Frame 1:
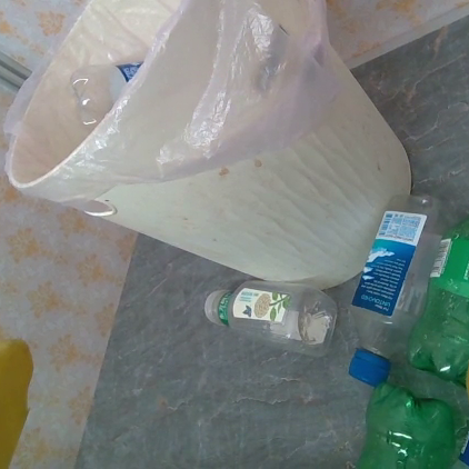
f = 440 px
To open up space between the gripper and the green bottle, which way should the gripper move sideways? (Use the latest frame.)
left
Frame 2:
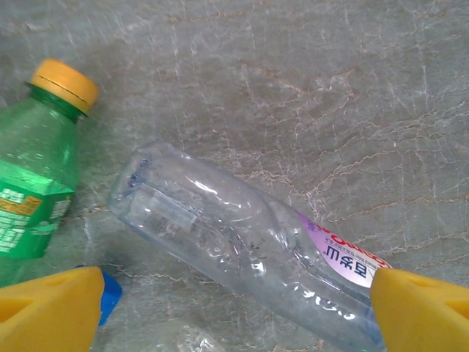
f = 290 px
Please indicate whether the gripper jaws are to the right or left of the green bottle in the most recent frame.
right
